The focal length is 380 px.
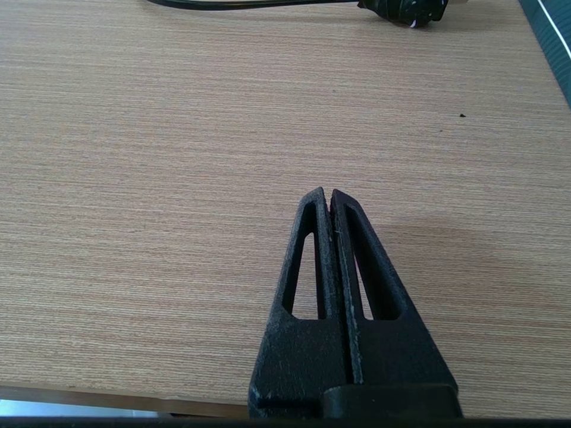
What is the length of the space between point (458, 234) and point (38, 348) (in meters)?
0.16

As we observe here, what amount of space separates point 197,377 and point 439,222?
110 millimetres

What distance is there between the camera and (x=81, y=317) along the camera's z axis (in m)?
0.14

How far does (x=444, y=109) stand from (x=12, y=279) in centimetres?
20.7

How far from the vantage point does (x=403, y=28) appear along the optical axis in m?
0.24

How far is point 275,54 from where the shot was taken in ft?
0.73

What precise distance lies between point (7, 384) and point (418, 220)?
6.29 inches

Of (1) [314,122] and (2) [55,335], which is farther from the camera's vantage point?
(1) [314,122]

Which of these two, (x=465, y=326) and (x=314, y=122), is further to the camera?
(x=314, y=122)

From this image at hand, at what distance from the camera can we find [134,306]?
0.459ft

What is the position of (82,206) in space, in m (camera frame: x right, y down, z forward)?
(-0.087, -0.003, 0.166)

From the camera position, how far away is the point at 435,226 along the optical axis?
156 mm

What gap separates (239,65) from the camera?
0.713ft

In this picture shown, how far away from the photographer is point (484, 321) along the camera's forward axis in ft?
0.44

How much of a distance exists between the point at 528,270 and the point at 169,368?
0.448 feet

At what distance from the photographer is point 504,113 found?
19.3 cm

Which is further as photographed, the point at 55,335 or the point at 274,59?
the point at 274,59

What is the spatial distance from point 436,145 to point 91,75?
189mm

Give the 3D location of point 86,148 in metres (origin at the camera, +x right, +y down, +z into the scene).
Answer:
(-0.095, -0.031, 0.185)

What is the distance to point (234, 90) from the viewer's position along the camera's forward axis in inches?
8.10

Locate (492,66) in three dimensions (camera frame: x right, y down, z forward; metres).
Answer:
(0.119, -0.085, 0.215)
